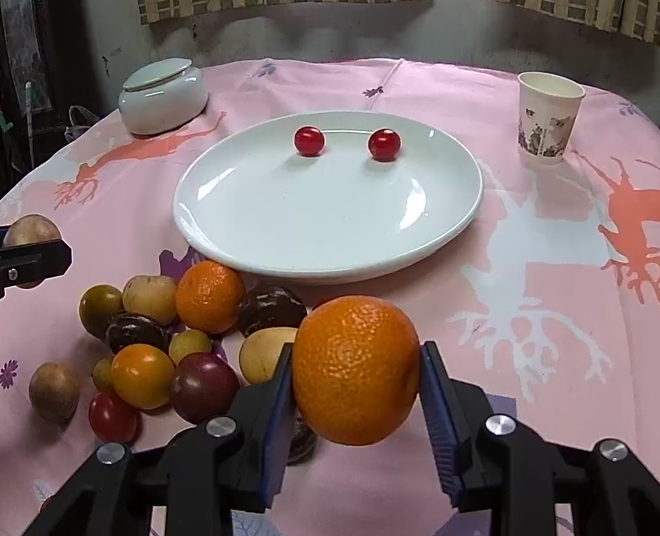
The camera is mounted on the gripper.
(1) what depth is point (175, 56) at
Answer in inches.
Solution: 44.3 inches
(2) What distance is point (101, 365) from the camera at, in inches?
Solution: 8.0 inches
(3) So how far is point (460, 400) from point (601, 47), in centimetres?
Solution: 111.3 centimetres
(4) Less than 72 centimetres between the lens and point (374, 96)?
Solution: Yep
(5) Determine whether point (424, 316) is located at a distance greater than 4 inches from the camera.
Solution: Yep
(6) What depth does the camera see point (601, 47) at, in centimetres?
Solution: 71.2 centimetres
